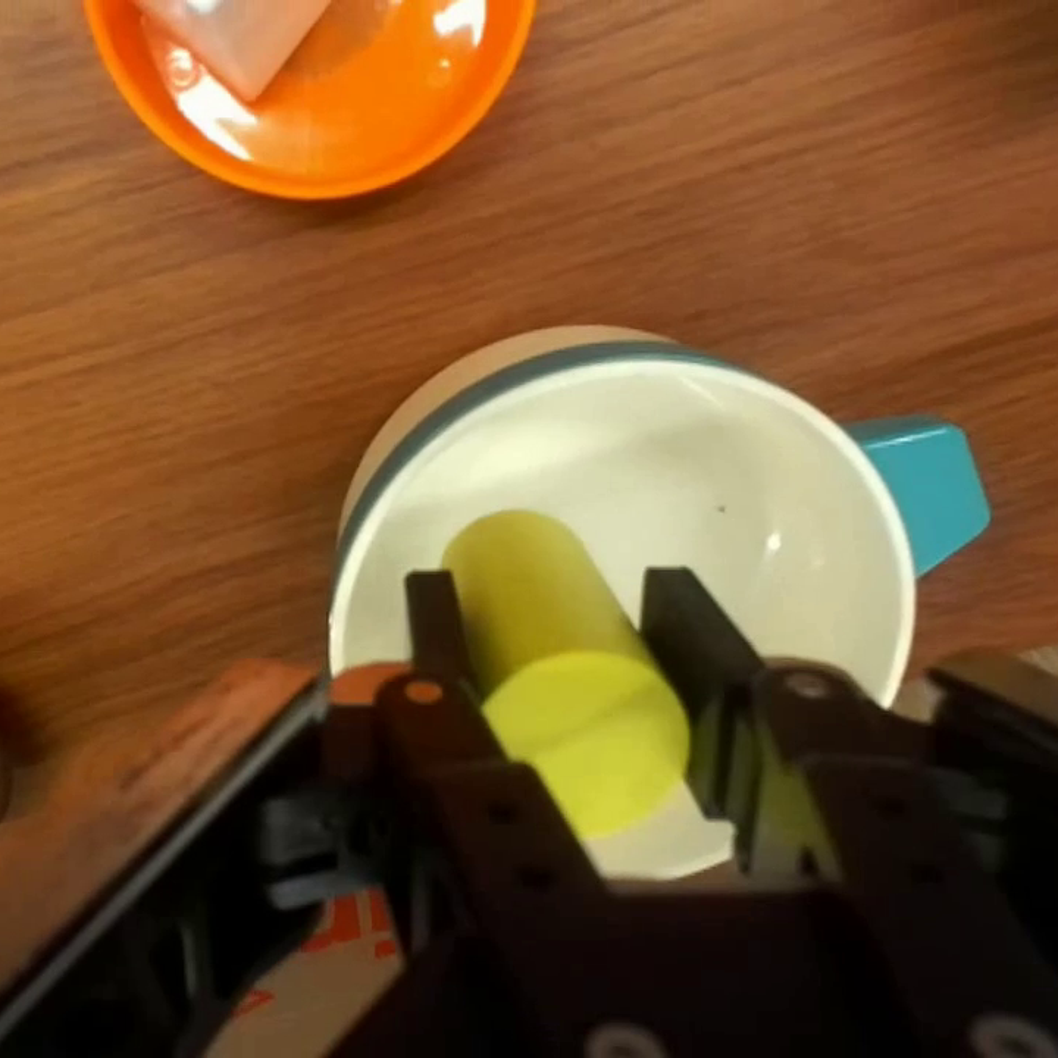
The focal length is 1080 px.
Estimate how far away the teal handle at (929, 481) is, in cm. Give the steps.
Physical size ≈ 3.2 cm
Edges: (898, 417), (961, 548)
Size in pixels = √((961 - 898)² + (548 - 417)²) = 145 px
Depth = focal length · physical size / size in pixels = 1080 · 3.2 / 145 = 23.8 cm
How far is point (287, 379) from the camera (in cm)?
27.2
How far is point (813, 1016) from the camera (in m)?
0.081
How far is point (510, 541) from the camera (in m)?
0.174
